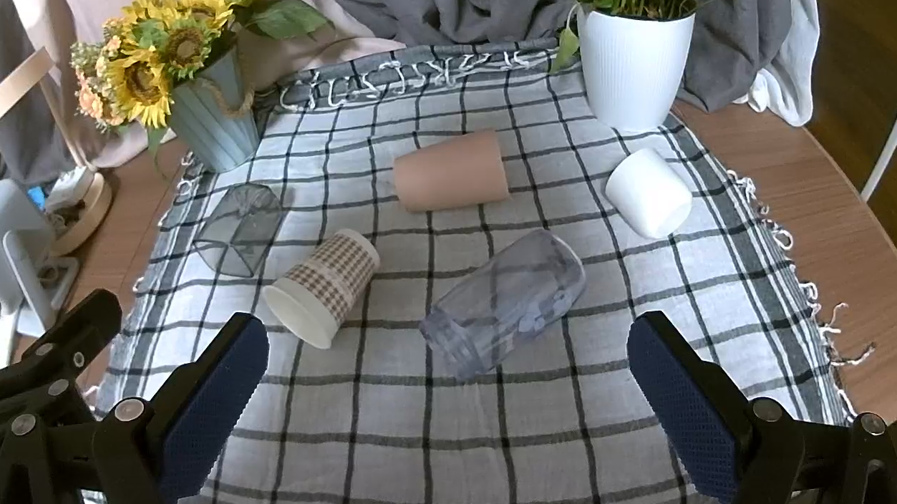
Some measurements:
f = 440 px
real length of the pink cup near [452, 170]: 4.3 inches.
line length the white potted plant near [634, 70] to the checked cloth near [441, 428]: 15.9 inches.
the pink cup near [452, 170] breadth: 2.7 inches.
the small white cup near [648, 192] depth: 14.4 inches.
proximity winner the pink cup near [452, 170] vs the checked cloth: The checked cloth.
